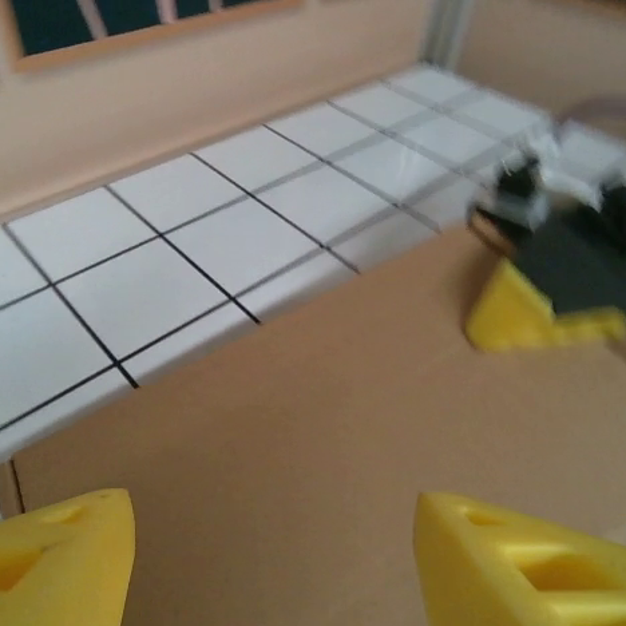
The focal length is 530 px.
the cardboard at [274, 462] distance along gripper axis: 0.118 m
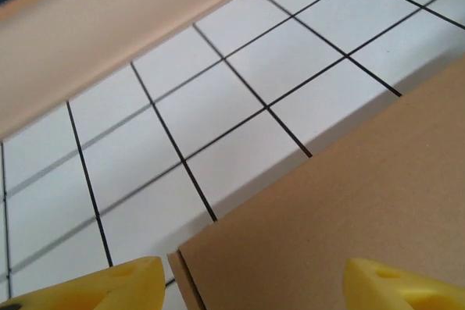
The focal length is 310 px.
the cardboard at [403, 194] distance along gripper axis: 0.088 m
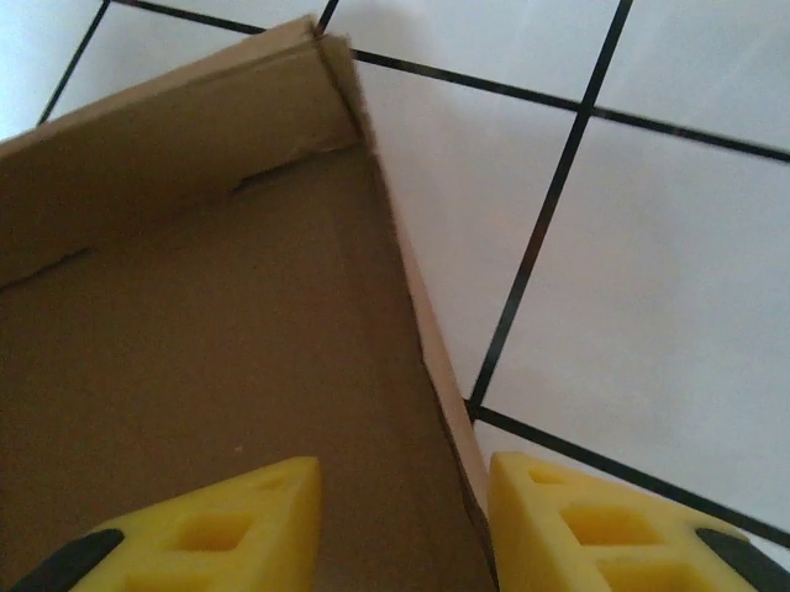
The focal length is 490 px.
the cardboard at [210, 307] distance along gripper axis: 0.075 m
